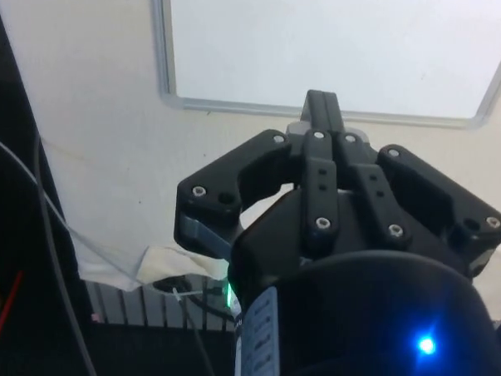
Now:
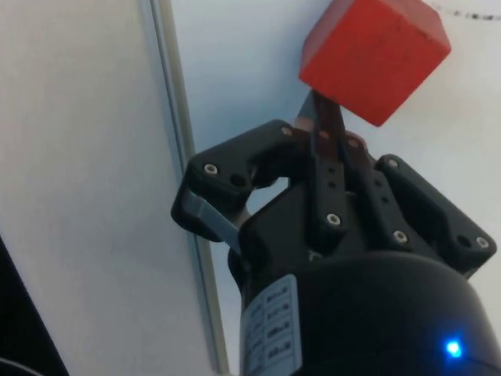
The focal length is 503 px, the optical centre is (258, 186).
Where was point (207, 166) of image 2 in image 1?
moved
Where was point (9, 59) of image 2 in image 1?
out of view
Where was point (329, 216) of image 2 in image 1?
moved
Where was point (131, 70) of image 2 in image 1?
out of view
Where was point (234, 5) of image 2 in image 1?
out of view
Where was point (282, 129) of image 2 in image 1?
moved
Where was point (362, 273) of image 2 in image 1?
on the gripper
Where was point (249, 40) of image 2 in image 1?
out of view
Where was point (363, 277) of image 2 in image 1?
on the gripper
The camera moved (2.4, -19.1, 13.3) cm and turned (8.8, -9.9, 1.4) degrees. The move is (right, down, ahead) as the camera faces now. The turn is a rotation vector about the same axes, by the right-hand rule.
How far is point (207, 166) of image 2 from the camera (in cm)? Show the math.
Same point in image 1: it moved, so can't triangulate
Depth ≈ 15.6 cm
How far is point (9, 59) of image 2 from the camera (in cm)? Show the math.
Same point in image 1: out of view, so can't triangulate
Depth ≈ 31.8 cm
